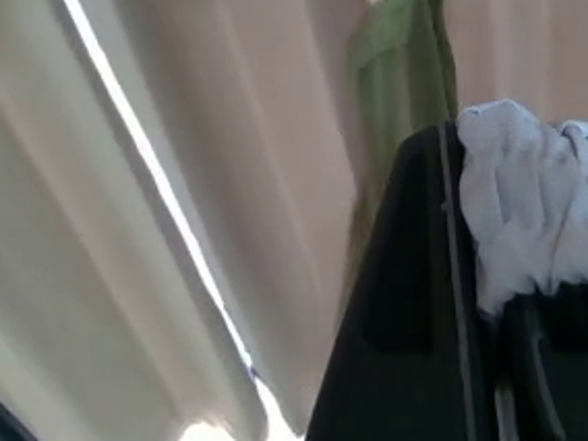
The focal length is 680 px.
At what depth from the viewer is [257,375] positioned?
2.915ft

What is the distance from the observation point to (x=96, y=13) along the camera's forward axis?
0.527 meters

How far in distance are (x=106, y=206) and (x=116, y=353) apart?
0.239m

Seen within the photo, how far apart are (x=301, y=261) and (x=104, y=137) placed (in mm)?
272

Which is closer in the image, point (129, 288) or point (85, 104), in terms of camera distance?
point (85, 104)

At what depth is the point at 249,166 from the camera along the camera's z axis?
67.5 cm

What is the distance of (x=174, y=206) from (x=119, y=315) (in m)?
0.176

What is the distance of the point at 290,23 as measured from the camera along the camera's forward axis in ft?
1.880

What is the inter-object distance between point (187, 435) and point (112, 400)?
136 millimetres

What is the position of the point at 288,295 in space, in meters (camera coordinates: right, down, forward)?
(-0.002, 0.087, 0.812)

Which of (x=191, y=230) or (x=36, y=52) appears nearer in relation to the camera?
(x=36, y=52)

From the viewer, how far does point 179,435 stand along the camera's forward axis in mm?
966

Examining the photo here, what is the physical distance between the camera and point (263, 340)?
0.841 m

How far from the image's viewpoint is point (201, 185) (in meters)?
0.665

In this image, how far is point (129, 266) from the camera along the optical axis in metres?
0.711

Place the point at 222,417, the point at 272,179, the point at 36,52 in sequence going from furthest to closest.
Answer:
1. the point at 222,417
2. the point at 272,179
3. the point at 36,52

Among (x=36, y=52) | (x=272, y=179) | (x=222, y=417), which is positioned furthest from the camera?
(x=222, y=417)

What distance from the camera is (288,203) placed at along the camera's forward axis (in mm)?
719

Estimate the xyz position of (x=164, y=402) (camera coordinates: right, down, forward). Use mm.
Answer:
(-156, 228, 903)

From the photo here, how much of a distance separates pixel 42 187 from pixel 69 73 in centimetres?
12.9

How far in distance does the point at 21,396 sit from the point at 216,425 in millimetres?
241

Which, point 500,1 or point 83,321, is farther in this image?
point 83,321

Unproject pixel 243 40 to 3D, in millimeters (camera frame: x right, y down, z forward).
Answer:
(-41, -154, 579)
